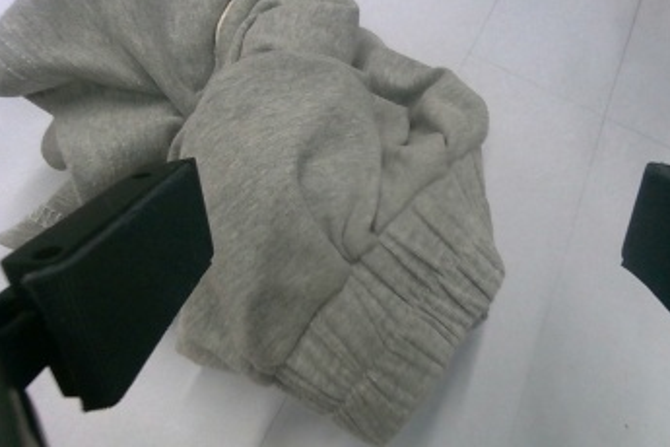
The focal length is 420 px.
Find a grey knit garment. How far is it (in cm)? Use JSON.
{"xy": [329, 131], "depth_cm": 14.5}
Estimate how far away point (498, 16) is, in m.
0.280
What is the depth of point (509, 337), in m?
0.195
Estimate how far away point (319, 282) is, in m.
0.127
